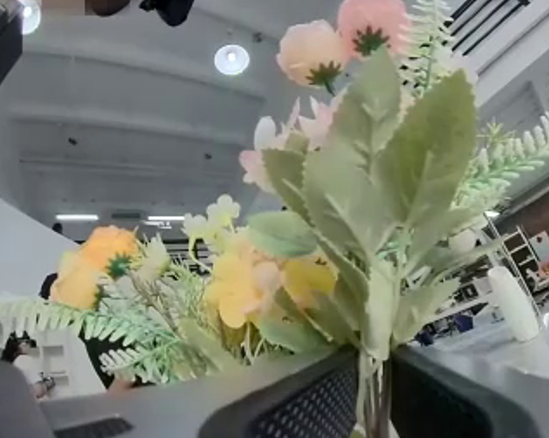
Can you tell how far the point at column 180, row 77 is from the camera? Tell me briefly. About 485 centimeters.
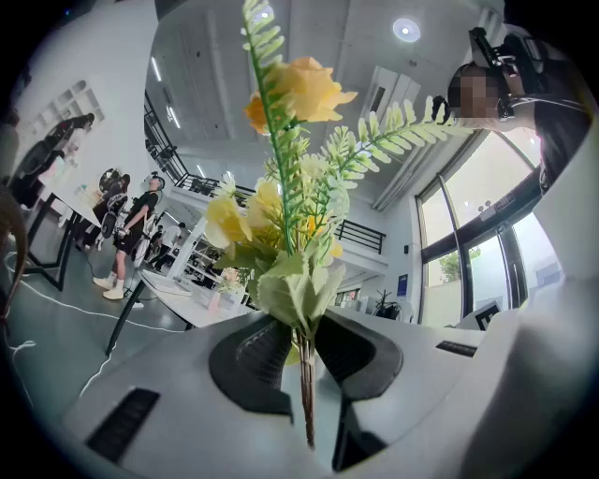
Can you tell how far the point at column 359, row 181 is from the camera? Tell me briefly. About 449 centimeters.
